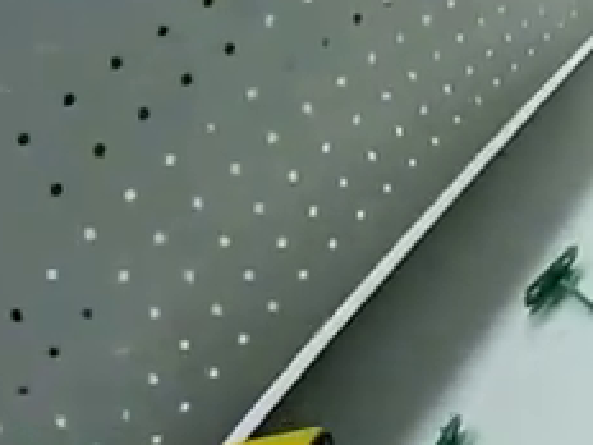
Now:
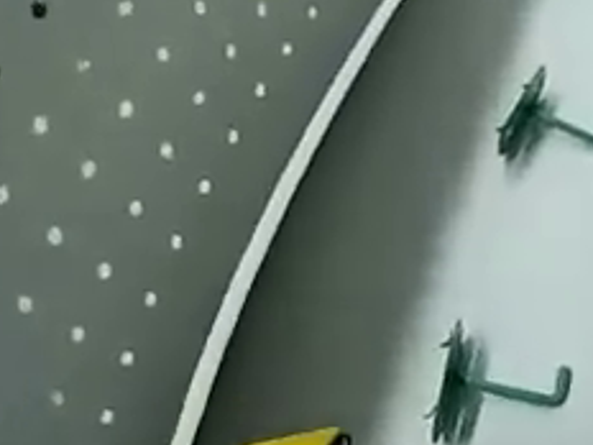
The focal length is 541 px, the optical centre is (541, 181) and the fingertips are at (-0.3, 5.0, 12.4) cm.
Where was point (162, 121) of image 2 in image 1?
[261, 187]
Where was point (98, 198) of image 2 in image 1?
[199, 224]
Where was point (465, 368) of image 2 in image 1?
out of view
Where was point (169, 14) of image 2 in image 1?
[283, 109]
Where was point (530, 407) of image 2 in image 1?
out of view
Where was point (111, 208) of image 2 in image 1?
[206, 235]
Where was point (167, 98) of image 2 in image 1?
[269, 172]
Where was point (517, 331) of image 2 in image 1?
[504, 438]
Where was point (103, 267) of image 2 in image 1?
[188, 275]
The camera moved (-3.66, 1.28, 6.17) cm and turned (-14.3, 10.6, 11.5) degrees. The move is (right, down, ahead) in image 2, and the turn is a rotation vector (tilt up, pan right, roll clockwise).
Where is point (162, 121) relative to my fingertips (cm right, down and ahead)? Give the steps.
Same point in image 1: (261, 187)
Lens distortion: too large to triangulate
Estimated depth ≈ 16.6 cm
Right of the camera ≈ -14.2 cm
Down from the camera ≈ -2.3 cm
Offset = (right, down, depth) - fingertips = (-14.2, -2.3, 16.6) - (-0.3, 5.0, 12.4) = (-13.9, -7.3, 4.2) cm
Would closing now pinch that exact spot? no
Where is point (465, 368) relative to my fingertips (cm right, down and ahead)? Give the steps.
Same point in image 1: out of view, so can't triangulate
Estimated depth ≈ 18.4 cm
Right of the camera ≈ -2.7 cm
Down from the camera ≈ 6.7 cm
Offset = (right, down, depth) - fingertips = (-2.7, 6.7, 18.4) - (-0.3, 5.0, 12.4) = (-2.4, 1.7, 6.0) cm
Would closing now pinch that exact spot? no
